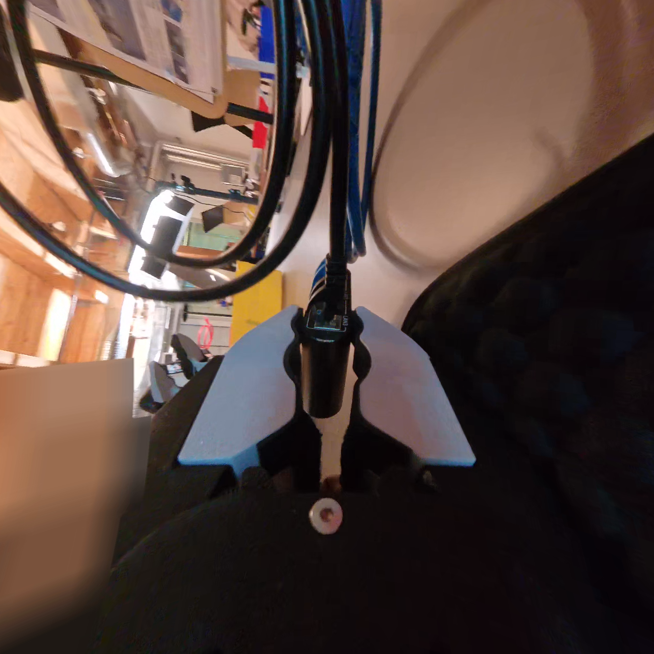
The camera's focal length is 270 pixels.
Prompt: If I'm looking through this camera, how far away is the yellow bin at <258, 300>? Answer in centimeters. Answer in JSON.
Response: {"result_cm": 59.7}

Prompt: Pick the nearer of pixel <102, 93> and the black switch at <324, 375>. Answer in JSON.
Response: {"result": "black switch at <324, 375>"}

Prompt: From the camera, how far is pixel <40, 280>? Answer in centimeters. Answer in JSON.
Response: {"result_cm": 374.2}

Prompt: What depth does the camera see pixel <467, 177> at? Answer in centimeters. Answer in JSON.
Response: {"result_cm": 12.4}

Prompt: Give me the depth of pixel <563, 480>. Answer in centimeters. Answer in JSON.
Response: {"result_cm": 6.3}

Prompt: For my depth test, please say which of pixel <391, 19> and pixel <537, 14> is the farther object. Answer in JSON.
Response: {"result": "pixel <391, 19>"}

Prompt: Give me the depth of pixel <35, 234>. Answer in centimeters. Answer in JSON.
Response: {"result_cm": 9.4}

